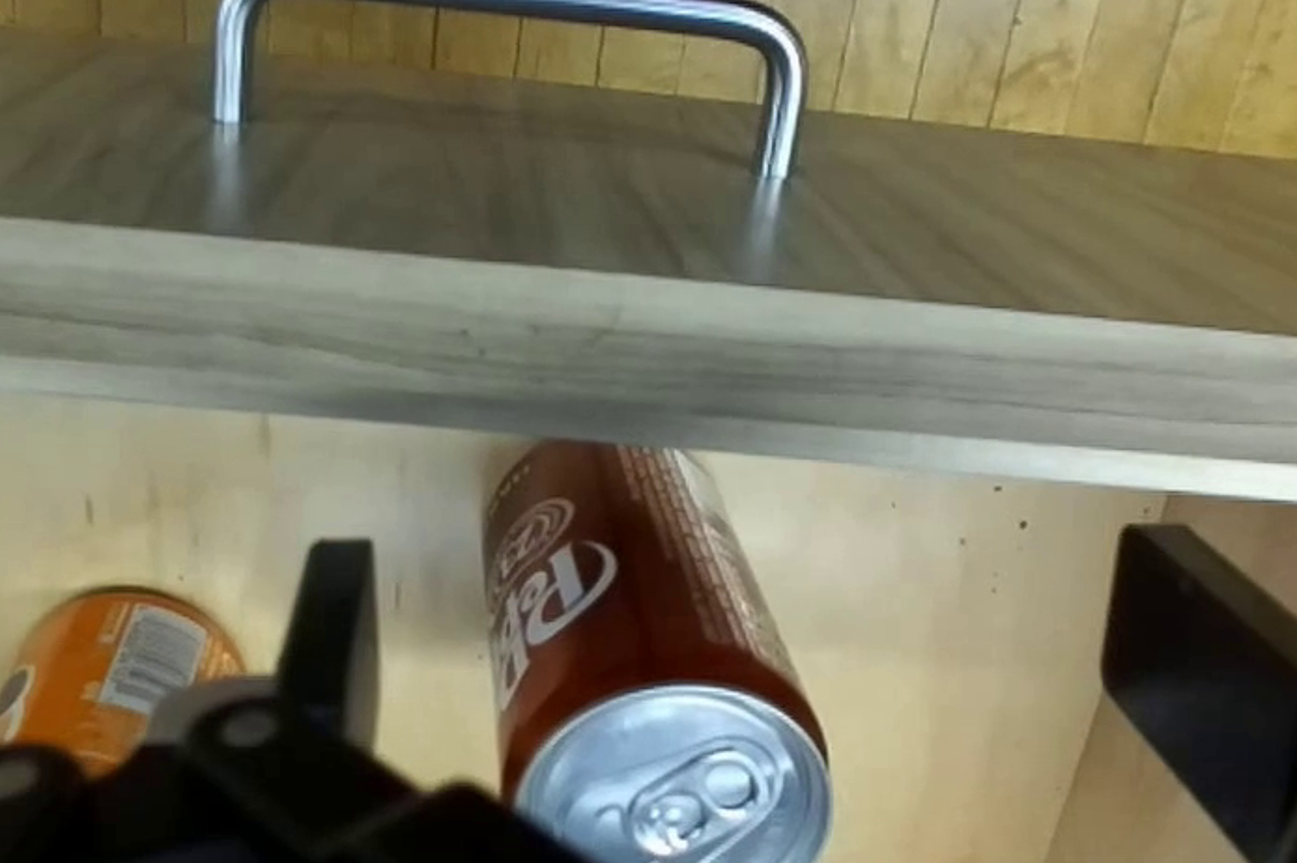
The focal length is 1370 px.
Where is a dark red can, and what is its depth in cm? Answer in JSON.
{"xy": [662, 735], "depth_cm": 22.5}
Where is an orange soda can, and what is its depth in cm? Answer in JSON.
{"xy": [122, 647], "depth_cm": 30.9}
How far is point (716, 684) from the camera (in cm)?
22.5
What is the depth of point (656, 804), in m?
0.230
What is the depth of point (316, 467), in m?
0.319
